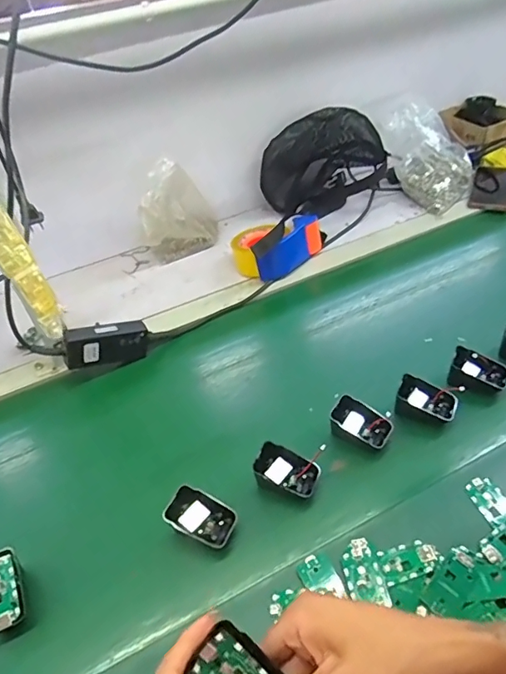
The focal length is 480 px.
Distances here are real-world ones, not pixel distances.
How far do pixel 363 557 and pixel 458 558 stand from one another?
0.09 metres

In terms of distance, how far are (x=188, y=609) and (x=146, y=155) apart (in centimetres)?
76.5

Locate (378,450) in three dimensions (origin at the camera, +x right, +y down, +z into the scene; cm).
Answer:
(14.6, 13.3, 56.0)

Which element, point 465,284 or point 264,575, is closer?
point 264,575

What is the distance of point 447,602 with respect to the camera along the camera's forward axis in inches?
16.56

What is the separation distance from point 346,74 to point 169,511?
63.71 inches

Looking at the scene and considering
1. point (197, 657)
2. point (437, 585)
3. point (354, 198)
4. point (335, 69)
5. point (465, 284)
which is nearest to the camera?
point (197, 657)

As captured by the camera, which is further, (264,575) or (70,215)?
(70,215)

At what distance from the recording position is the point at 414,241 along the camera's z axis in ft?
2.95

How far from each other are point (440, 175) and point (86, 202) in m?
0.68

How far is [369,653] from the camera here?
28.3cm

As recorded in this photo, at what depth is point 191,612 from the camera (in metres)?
0.45

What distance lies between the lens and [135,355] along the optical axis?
2.296 feet

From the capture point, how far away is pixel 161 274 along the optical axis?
87.1 centimetres

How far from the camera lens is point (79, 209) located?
901 millimetres

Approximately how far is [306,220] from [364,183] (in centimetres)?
26.0

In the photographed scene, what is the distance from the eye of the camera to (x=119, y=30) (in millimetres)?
750

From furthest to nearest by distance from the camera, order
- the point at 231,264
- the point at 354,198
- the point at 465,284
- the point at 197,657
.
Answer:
1. the point at 354,198
2. the point at 231,264
3. the point at 465,284
4. the point at 197,657

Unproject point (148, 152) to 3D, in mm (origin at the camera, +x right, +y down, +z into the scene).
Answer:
(-197, -348, 905)

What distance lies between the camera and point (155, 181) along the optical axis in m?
0.83

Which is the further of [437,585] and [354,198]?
[354,198]

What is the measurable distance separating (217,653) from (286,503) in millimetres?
239

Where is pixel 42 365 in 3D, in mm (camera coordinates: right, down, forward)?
(-314, 43, 713)
